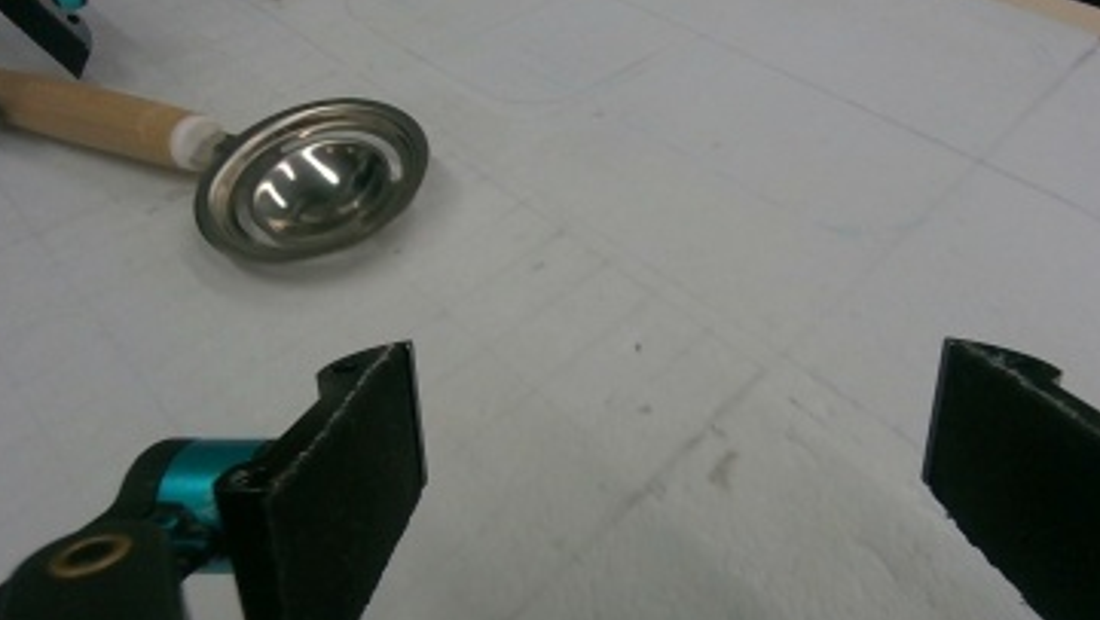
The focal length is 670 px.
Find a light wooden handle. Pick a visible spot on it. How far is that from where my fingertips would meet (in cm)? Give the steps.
Where the fingertips would meet: at (656, 389), depth ≈ 11.2 cm
Light wooden handle: at (108, 120), depth ≈ 21.8 cm
Ahead = object depth - fingertip depth = 21.8 - 11.2 = 10.6 cm
Right of the fingertips ≈ -17.3 cm
Down from the fingertips ≈ -8.3 cm
Straight-line distance = sqrt(ahead^2 + right^2 + down^2) = sqrt(10.6^2 + (-17.3)^2 + (-8.3)^2) = 21.9 cm
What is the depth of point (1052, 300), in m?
0.200
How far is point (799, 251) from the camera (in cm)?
20.9
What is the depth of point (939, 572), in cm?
14.7
